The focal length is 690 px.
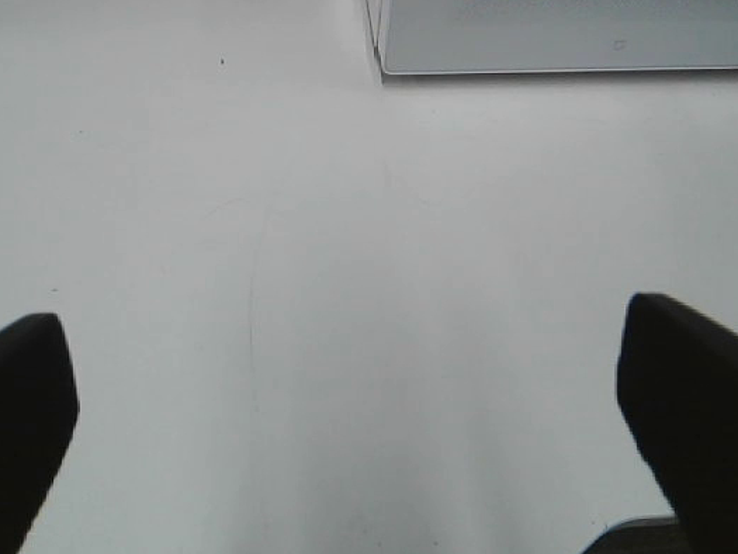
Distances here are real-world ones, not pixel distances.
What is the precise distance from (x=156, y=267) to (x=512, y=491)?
23.3cm

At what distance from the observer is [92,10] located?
1.849ft

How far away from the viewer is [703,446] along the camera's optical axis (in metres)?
0.105

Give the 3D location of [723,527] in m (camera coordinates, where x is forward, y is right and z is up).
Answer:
(0.102, 0.049, -0.035)

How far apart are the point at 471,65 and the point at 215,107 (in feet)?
0.631

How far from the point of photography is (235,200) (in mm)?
448

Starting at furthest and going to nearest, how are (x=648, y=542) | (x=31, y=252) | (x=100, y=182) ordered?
1. (x=100, y=182)
2. (x=31, y=252)
3. (x=648, y=542)

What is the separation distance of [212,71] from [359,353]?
0.270 m

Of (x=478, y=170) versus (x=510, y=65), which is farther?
(x=510, y=65)

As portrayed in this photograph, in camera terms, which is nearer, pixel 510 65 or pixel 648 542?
pixel 648 542

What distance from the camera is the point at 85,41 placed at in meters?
0.539

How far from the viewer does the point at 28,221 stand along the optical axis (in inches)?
16.88

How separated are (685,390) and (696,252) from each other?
369 millimetres

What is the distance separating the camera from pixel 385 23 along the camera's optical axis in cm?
47.5

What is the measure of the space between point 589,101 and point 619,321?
0.194 meters

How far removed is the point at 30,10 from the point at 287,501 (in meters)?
0.464

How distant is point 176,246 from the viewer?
0.423 metres

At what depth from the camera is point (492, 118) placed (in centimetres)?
50.6

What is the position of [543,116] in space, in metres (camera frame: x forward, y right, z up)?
(0.510, 0.129, 0.119)

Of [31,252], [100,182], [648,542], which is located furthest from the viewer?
[100,182]

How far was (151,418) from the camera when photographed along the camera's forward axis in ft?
1.175

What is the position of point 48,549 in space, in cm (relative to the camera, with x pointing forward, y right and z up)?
(32.0, -14.4, -12.1)

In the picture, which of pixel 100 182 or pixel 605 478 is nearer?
pixel 605 478
